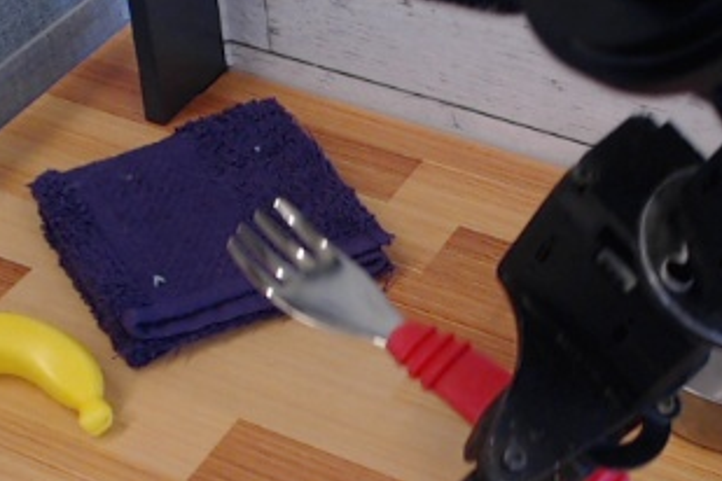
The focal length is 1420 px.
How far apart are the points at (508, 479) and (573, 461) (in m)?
0.028
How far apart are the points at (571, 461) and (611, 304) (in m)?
0.042
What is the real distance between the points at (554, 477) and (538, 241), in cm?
5.9
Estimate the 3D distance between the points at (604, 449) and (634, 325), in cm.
4.3
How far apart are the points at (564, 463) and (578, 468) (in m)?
0.003
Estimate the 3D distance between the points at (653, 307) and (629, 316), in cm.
0.8
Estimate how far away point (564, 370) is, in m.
0.319
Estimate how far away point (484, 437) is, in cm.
34.5
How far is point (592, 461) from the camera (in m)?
0.329
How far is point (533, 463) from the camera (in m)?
0.307
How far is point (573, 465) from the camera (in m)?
0.326
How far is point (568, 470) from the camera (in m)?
0.327
